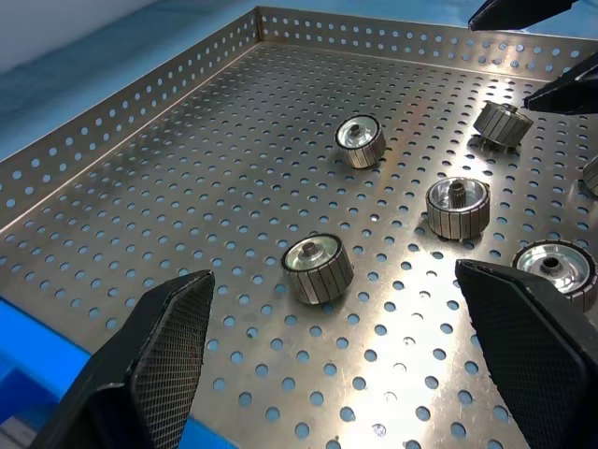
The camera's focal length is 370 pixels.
1. Estimate depth: the spot at pixel (107, 119). In metres, please.
0.334 meters.
2. Say which is more distant from the camera: the spot at pixel (311, 373) or the spot at pixel (48, 165).
The spot at pixel (48, 165).
3. For this image, determine the depth of the spot at pixel (374, 189). In metres, please.
0.280 meters.
4. Along the viewing direction, how far away is the spot at pixel (385, 303) in metres?
0.215 meters.
5. The spot at pixel (320, 127) closer than 0.7 meters to the lens? Reply YES or NO.
YES.
